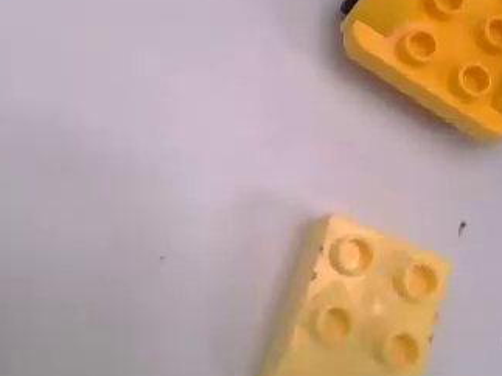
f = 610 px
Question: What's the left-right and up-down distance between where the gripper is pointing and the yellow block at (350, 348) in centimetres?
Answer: Right by 3 cm and down by 4 cm

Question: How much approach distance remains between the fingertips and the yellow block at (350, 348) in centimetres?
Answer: 3 cm

